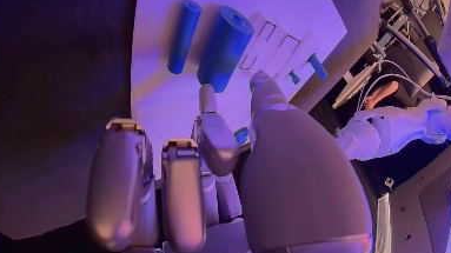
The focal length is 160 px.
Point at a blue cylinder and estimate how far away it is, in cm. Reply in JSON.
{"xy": [232, 32], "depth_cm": 10.8}
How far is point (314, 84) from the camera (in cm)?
46.2
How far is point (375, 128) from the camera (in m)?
0.35
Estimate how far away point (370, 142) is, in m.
0.34
